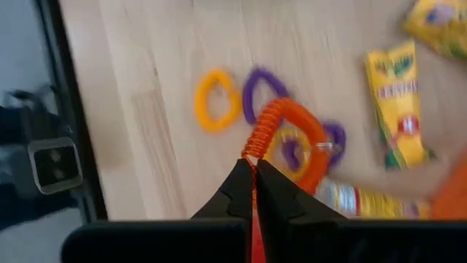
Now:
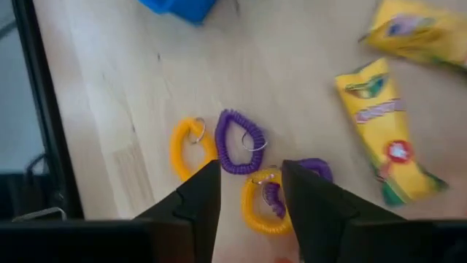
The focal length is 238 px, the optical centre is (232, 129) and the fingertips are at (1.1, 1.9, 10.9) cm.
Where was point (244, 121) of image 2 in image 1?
[273, 79]
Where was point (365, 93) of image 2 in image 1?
[389, 71]
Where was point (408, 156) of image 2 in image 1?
[414, 131]
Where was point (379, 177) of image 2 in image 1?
[385, 146]
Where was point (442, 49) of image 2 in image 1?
[465, 43]
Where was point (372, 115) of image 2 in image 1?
[393, 92]
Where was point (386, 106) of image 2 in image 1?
[406, 86]
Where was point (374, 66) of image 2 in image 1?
[403, 48]
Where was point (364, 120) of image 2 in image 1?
[385, 96]
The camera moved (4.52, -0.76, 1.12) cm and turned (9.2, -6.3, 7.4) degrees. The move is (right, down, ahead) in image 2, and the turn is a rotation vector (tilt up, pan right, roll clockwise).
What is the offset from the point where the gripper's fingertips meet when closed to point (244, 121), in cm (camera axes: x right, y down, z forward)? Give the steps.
Same point in image 1: (273, 79)
Lens distortion: small
Corrected for the turn = (273, 79) rotated by (-9.2, 6.3, -7.4) degrees = (295, 111)
Shift in x = 295 - 244 = 51 px
Pixels from centre = 295 - 232 = 63 px
Depth = (focal length * move right - pixels from centre * move ahead) / shift = (238 * 4.52 - 63 * 1.12) / 51 = (1075.76 - 70.56) / 51 = 1005.2 / 51 = 19.7 cm
Right of the camera = (x - centre x) * depth / focal length = (244 - 232) * 19.7 / 238 = 1.0 cm
Down from the camera = (y - centre y) * depth / focal length = (121 - 129) * 19.7 / 238 = -0.7 cm
From the fingertips = (right, down, depth) - fingertips = (1.0, -0.7, 19.7) - (1.1, 1.9, 10.9) = (-0.1, -2.6, 8.8) cm
Between the fingers? no
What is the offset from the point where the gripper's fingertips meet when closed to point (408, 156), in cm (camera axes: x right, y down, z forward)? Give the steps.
Same point in image 1: (414, 131)
Lens distortion: small
Corrected for the turn = (414, 131) rotated by (-9.2, 6.3, -7.4) degrees = (462, 144)
Shift in x = 462 - 408 = 54 px
Pixels from centre = 462 - 232 = 230 px
Depth = (focal length * move right - pixels from centre * move ahead) / shift = (238 * 4.52 - 230 * 1.12) / 54 = (1075.76 - 257.6) / 54 = 818.16 / 54 = 15.2 cm
Right of the camera ≈ 11.4 cm
Down from the camera ≈ 1.7 cm
From the fingertips = (right, down, depth) - fingertips = (11.4, 1.7, 15.2) - (1.1, 1.9, 10.9) = (10.3, -0.2, 4.3) cm
Between the fingers? no
